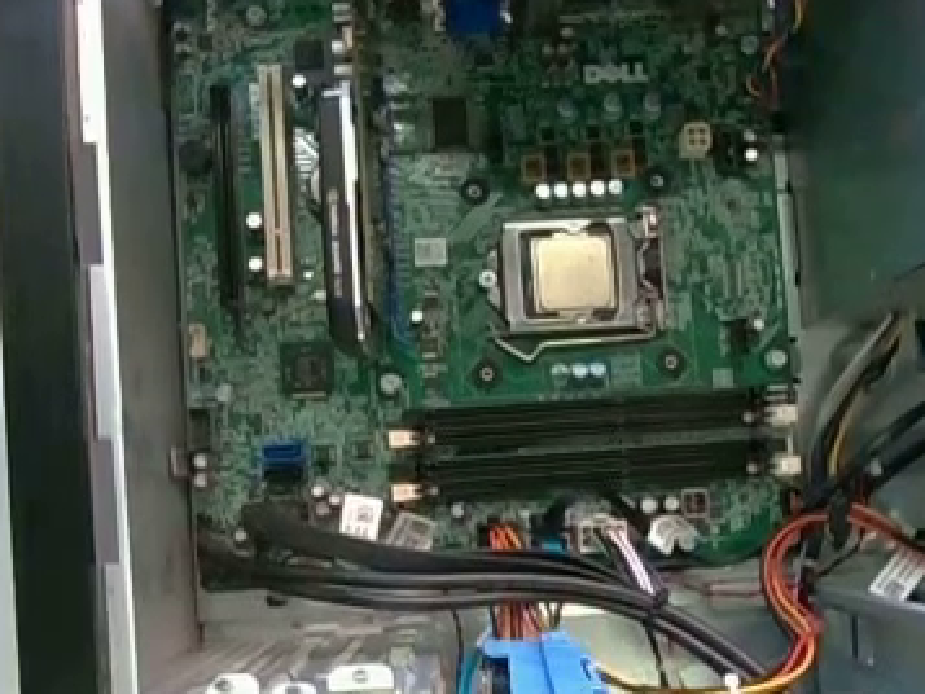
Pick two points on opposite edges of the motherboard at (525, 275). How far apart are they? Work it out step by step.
True span ≈ 24.5 cm
Endpoints: (182, 268), (785, 282)
Span in pixels = √((785 - 182)² + (282 - 268)²) = 603 px
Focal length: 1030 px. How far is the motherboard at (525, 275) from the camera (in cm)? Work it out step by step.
Depth = focal length · true span / span in pixels = 1030 · 24.5 / 603 = 41.8 cm
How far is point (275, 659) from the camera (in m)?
0.335
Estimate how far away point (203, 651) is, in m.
0.388
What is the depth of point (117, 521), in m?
0.258
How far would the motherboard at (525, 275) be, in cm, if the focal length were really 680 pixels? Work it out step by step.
Depth = focal length · true span / span in pixels = 680 · 24.5 / 603 = 27.6 cm
